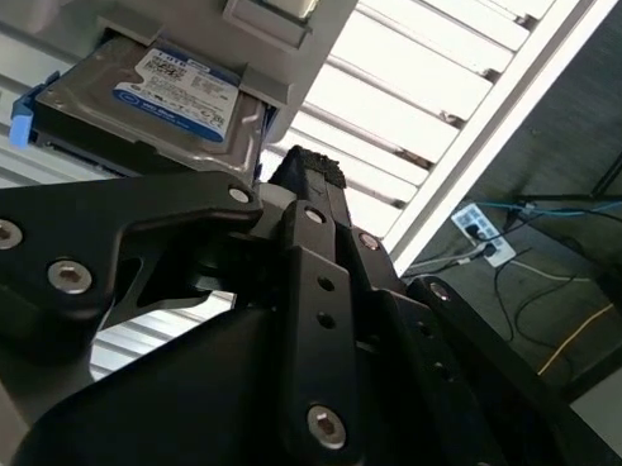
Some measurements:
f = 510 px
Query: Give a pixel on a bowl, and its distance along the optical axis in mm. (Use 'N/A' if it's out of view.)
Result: N/A
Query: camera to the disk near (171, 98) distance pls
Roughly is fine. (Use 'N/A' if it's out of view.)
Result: The disk near (171, 98) lies at roughly 260 mm from the camera.
